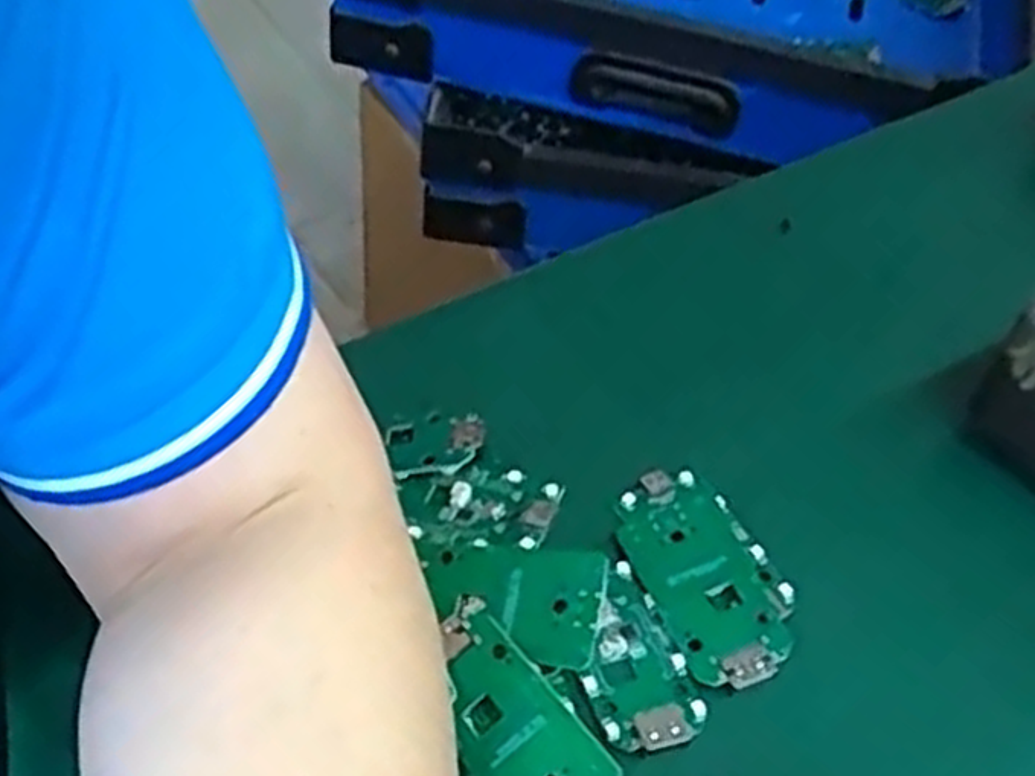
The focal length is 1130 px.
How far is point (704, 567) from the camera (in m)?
0.330
